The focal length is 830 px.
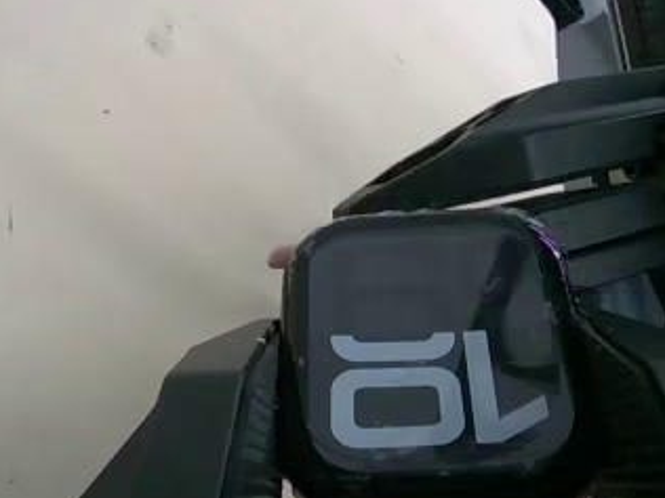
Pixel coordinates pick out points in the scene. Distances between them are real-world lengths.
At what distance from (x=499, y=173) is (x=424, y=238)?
0.072ft

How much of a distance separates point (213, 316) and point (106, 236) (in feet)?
0.102

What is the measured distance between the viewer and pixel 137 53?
0.229 meters

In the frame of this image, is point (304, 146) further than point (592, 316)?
Yes

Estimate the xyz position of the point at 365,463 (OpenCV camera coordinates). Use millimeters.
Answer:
(3, 21, 80)

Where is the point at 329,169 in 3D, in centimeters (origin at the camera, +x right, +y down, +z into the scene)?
(-0.2, -2.6, 26.8)

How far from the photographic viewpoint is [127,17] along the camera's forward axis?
0.769 ft

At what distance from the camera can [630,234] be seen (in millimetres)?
136

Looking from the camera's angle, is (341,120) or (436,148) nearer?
(436,148)

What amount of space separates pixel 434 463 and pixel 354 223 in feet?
0.106

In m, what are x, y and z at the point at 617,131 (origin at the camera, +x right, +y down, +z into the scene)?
(0.043, -0.018, 0.125)

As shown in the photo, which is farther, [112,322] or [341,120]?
[341,120]

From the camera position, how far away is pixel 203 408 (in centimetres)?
7.6

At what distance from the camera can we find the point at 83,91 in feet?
0.675

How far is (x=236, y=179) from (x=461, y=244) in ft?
0.462

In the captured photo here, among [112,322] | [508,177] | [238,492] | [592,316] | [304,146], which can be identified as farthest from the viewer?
[304,146]

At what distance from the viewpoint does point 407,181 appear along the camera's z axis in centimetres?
11.4

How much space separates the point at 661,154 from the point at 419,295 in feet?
0.208

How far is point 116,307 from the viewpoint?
17.8cm

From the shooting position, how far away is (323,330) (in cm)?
9.1

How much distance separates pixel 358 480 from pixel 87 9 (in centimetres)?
18.2

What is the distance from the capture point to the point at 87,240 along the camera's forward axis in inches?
7.16

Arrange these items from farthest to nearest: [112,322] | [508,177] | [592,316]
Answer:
[112,322] → [508,177] → [592,316]
